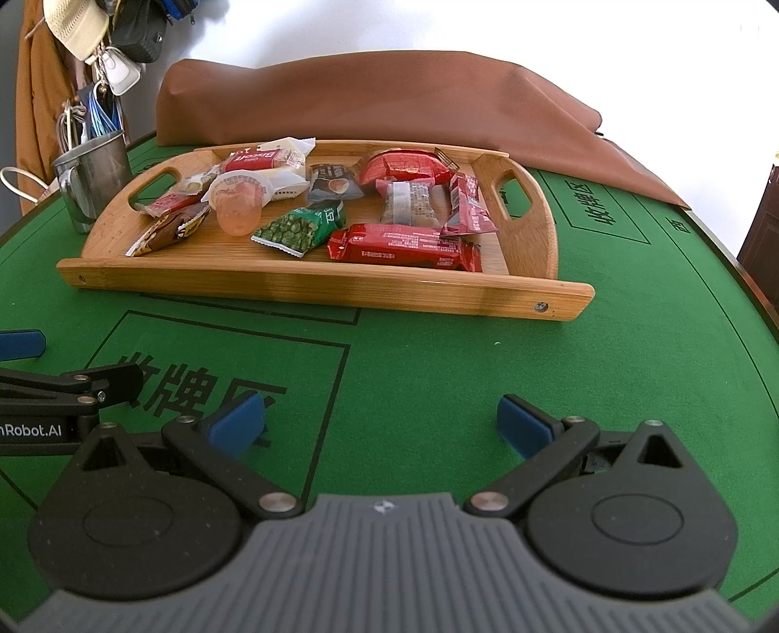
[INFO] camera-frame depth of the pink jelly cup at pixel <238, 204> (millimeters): 234
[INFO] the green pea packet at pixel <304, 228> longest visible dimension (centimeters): 5.3
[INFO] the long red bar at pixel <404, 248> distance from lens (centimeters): 21.1
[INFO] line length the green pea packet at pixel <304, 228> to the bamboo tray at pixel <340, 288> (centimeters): 5.2
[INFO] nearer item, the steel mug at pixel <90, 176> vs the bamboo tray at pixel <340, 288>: bamboo tray
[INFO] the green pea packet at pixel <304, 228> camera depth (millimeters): 217
